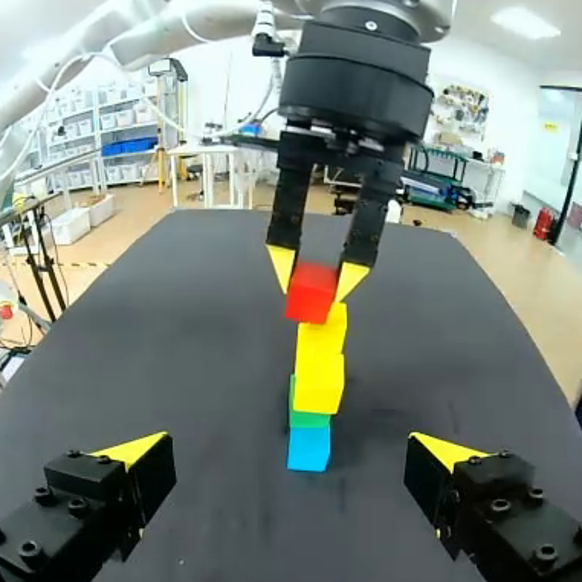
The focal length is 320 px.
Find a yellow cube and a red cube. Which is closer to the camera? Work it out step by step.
Yellow cube: pixel (320, 373), depth ≈ 20.3 cm
Red cube: pixel (313, 281), depth ≈ 22.5 cm
Comparison: 20.3 < 22.5
Closer: yellow cube
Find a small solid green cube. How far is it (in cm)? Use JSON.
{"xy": [297, 419], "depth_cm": 23.1}
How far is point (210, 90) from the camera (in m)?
3.30
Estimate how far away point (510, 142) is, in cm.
339.6
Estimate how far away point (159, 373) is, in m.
0.31
